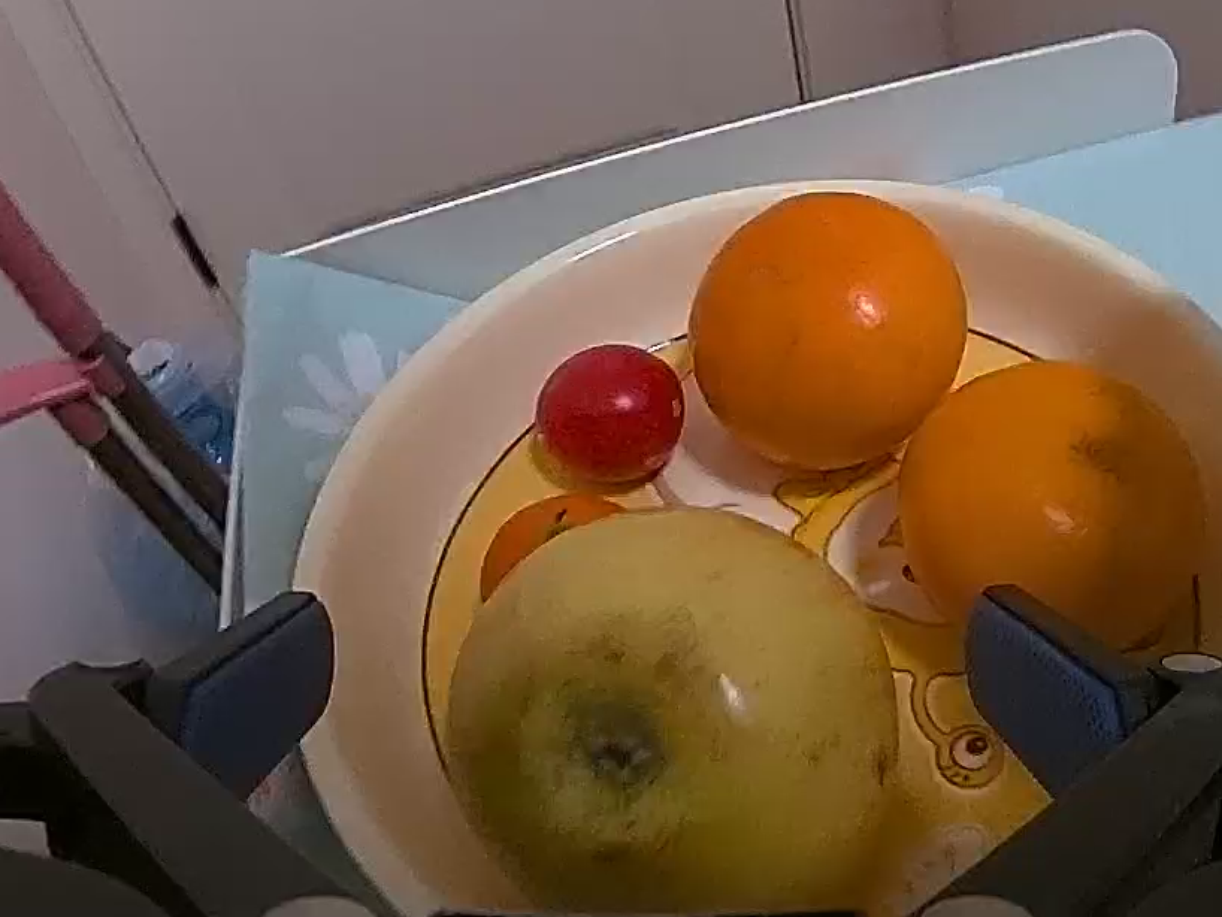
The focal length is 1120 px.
Q1. To check whether a tray fits between them, you run a ruler from the small orange located at (825, 324) toward the red tomato located at (608, 405). Which way in the picture does it point, right or left?
Options: left | right
A1. left

Q2. Advising a photographer using on-camera flash on two matching objects: which risks being underexposed, the green apple located at (667, 696) or the red tomato located at (608, 405)?
Options: the red tomato | the green apple
A2. the red tomato

Q3. From the camera's view, which side of the small orange located at (825, 324) should you push, right or left, to slide it toward the red tomato located at (608, 405)?
Options: left | right
A3. right

Q4. A shout from the camera bounces off each object. Which of the green apple located at (667, 696) or the red tomato located at (608, 405) sends its echo back quicker?
Options: the green apple | the red tomato
A4. the green apple

